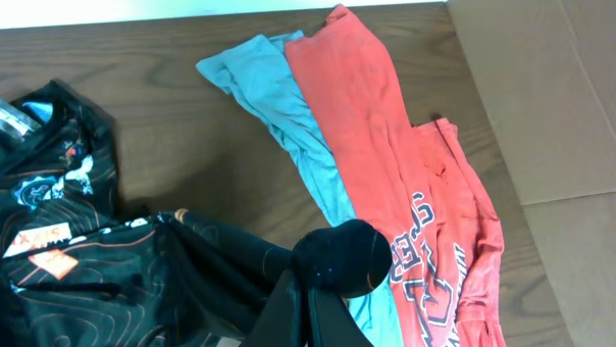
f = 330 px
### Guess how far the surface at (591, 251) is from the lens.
499 millimetres

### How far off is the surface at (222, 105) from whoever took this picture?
474 millimetres

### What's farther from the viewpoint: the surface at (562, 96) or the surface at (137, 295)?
the surface at (562, 96)

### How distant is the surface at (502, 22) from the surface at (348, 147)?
339 millimetres

